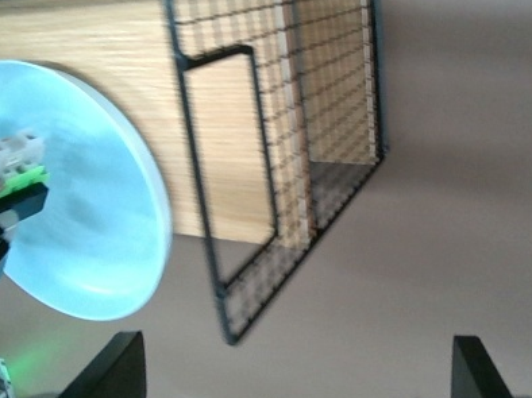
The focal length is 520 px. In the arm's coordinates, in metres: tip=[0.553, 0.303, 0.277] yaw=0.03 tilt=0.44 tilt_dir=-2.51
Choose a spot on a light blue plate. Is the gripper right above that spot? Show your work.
Light blue plate: at (89, 257)
Where the gripper would land: (448, 115)
Gap right in the image: about -0.223 m
Gap up in the image: about -0.080 m
Image right, in the arm's axes = (cos(yaw), sin(yaw)) = (cos(0.03), sin(0.03)) = (1.000, 0.030)
Image up, in the arm's axes = (-sin(yaw), cos(yaw)) = (-0.030, 1.000)
Move = gap right * image right + gap up * image up = -0.223 * (1.000, 0.030) + (-0.080) * (-0.030, 1.000) = (-0.221, -0.087) m
Goal = tip + move = (0.553, 0.303) + (-0.221, -0.087) = (0.332, 0.216) m
Length of the move = sqrt((-0.221)^2 + (-0.087)^2) = 0.238 m
Lined up (within 0.02 m)? 0.238 >= 0.02, so no
